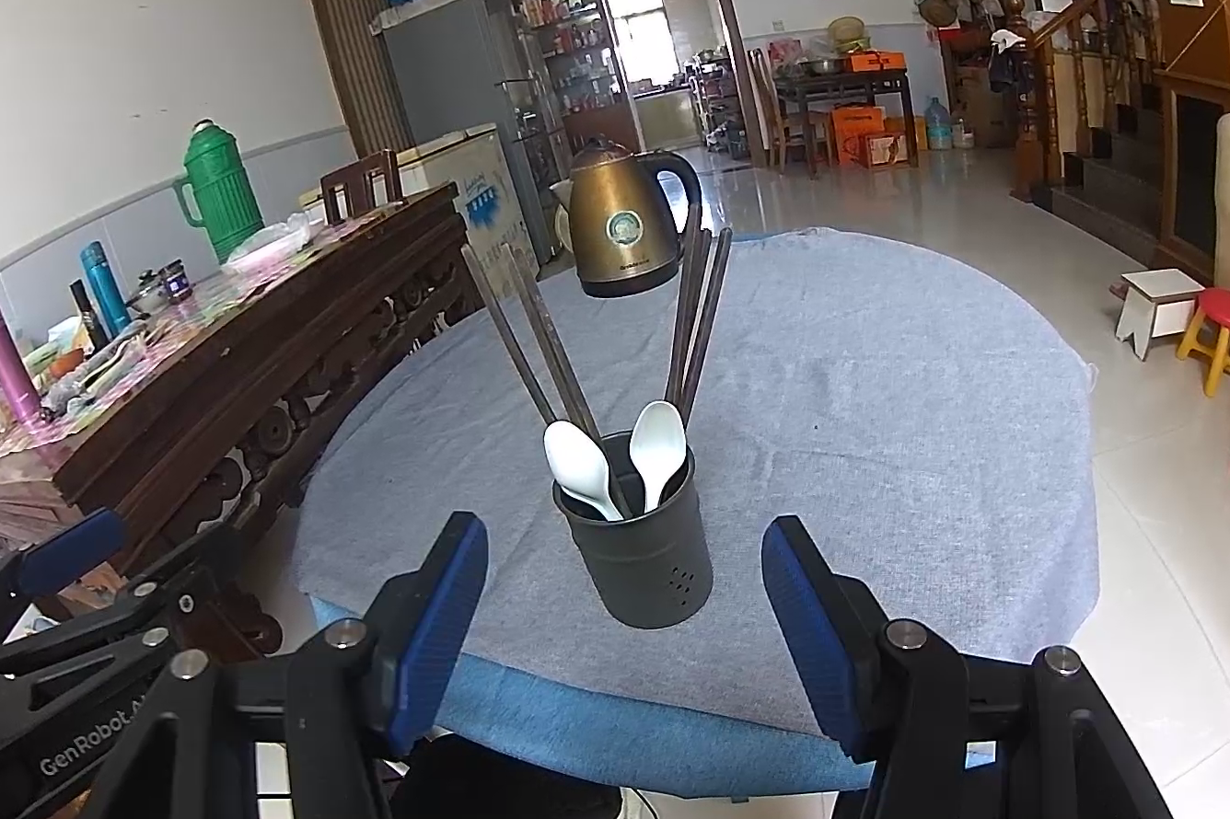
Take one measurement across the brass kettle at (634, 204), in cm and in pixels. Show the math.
Actual size ≈ 21.0 cm
Edge pixels: (629, 294), (638, 154)
Size in the image = √((638 - 629)² + (294 - 154)²) = 140 px
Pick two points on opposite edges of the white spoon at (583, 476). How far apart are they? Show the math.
Actual size ≈ 5.3 cm
Edge pixels: (562, 420), (595, 508)
Size in the image = √((595 - 562)² + (508 - 420)²) = 94 px
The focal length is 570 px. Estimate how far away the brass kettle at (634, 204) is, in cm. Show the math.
Distance = focal length · actual size / size in the image = 570 · 21.0 / 140 = 85.5 cm
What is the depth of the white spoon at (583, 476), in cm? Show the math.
Distance = focal length · actual size / size in the image = 570 · 5.3 / 94 = 32.1 cm
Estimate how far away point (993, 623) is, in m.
0.25
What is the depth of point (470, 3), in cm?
252.1
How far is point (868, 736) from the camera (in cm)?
6.4
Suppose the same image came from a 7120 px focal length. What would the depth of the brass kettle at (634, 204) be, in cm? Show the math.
Distance = focal length · actual size / size in the image = 7120 · 21.0 / 140 = 1068.0 cm
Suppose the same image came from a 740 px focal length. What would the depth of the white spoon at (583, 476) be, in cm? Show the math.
Distance = focal length · actual size / size in the image = 740 · 5.3 / 94 = 41.7 cm
